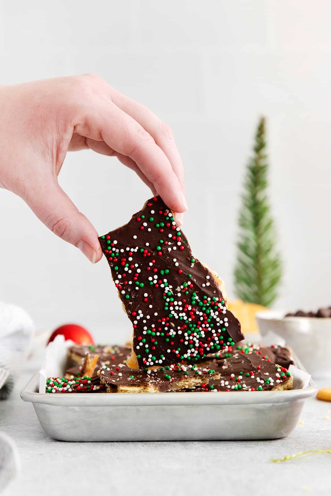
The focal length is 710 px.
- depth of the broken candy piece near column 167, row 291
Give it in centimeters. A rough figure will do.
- 50 cm
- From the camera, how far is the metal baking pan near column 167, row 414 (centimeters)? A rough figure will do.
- 44 cm
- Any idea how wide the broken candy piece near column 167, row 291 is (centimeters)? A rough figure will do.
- 7 cm
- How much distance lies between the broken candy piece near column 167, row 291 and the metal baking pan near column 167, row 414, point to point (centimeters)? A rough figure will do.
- 9 cm
